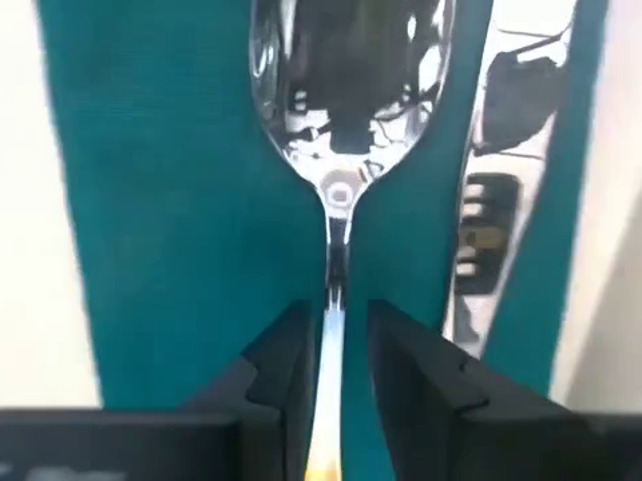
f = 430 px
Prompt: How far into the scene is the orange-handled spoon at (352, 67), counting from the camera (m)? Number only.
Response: 0.087

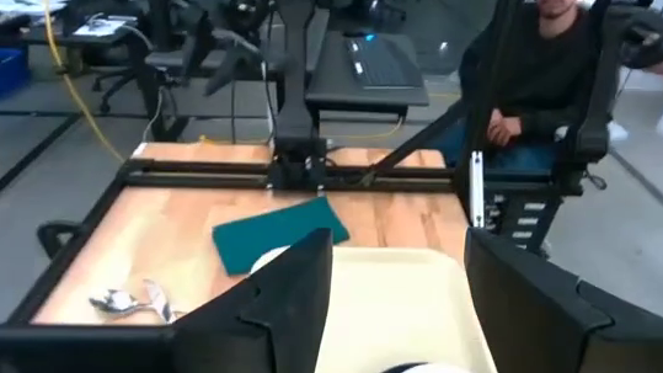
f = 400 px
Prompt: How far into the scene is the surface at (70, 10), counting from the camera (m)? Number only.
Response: 2.074

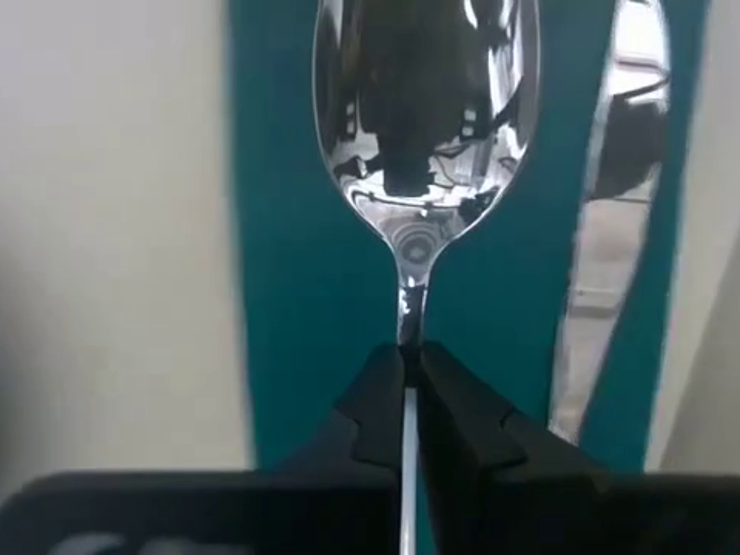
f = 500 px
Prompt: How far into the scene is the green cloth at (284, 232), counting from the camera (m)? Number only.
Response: 0.147

